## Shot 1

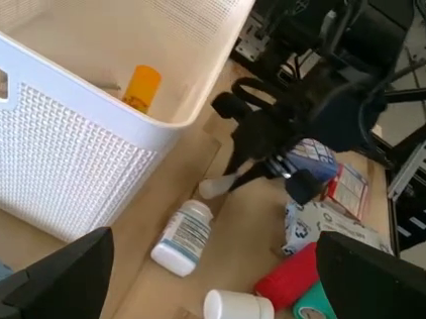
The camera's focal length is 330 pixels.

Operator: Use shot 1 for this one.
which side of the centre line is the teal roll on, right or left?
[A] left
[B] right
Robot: B
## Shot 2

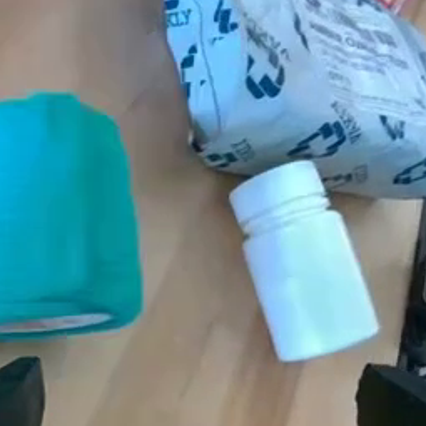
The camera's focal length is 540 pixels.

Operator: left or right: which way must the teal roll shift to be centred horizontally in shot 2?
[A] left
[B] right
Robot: B
